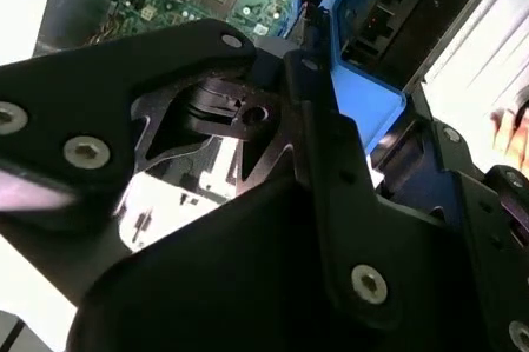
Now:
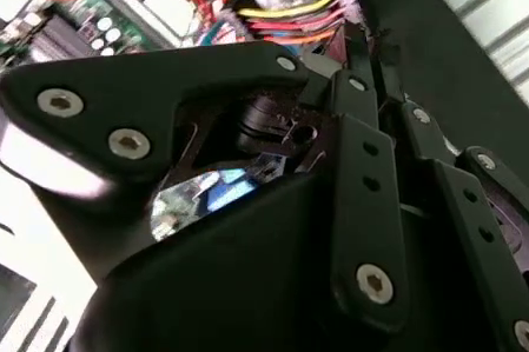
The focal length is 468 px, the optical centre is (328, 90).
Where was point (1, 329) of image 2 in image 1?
[210, 154]
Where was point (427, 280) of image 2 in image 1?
on the gripper
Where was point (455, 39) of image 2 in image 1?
out of view
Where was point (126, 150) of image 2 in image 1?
on the gripper
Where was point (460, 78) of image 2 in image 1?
out of view
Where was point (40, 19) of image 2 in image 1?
out of view
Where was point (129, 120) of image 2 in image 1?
on the gripper
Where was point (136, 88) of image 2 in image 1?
on the gripper
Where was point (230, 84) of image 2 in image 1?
on the gripper
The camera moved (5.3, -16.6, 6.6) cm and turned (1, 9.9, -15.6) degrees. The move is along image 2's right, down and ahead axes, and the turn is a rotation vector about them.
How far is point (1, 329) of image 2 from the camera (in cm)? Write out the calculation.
Match in image 1: (210, 154)
Lens distortion: small
With the camera's turn undone = (210, 154) rotated by (-1, -9.9, 15.6) degrees = (104, 119)
Shift in y = 119 - 329 = -210 px
Pixels from centre = 119 - 90 = 29 px
Depth = (focal length · move down - pixels from centre · move ahead) / shift = (468 · (-16.6) - 29 · 6.6) / (-210) = (-7768.8 - 191.4) / (-210) = -7960.2 / (-210) = 37.9 cm
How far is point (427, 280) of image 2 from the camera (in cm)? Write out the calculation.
Match in image 1: it moves with the camera, so can't triangulate
Estimated depth ≈ 7.9 cm
